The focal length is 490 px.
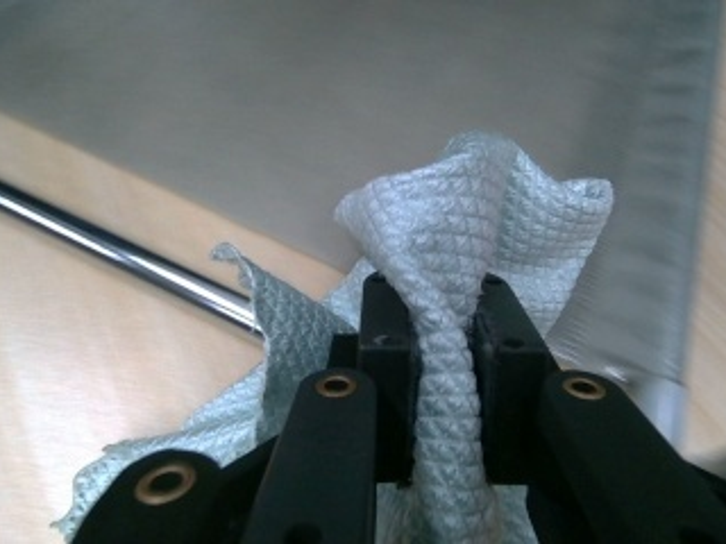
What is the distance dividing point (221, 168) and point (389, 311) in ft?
0.320

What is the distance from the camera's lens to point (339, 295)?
113 mm

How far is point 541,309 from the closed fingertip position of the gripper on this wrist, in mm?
30

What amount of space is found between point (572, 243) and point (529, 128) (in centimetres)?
7.9

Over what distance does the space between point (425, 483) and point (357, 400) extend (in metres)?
0.021

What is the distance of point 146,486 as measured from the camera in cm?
5.6

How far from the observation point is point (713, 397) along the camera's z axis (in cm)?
12.5

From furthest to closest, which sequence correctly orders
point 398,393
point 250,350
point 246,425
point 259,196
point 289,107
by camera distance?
1. point 289,107
2. point 259,196
3. point 250,350
4. point 246,425
5. point 398,393

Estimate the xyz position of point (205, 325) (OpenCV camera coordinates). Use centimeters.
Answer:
(-4.1, 1.4, 13.2)

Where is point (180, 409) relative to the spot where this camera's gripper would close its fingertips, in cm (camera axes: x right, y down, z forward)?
(-5.7, 2.6, 0.8)

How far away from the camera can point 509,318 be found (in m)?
0.083

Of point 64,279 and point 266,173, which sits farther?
point 266,173

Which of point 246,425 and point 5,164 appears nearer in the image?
point 246,425

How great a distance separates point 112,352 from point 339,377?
0.268ft

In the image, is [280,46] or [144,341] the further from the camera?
[280,46]

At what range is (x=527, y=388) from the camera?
0.238 ft

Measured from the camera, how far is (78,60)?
18.4 cm

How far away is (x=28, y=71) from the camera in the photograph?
180 millimetres

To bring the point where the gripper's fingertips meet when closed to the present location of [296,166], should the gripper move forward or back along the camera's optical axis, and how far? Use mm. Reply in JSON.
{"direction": "forward", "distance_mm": 49}

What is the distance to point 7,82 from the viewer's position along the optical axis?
6.96 inches

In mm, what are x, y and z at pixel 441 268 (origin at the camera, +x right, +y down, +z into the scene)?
(14, -1, 88)

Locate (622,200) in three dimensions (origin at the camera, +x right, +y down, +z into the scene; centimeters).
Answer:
(8.6, -2.4, 15.8)

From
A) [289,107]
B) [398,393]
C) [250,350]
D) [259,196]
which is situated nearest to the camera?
[398,393]

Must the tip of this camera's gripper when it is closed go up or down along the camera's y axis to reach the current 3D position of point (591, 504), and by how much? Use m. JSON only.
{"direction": "down", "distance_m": 0.018}

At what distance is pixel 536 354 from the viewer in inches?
2.83

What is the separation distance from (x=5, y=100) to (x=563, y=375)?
0.197m
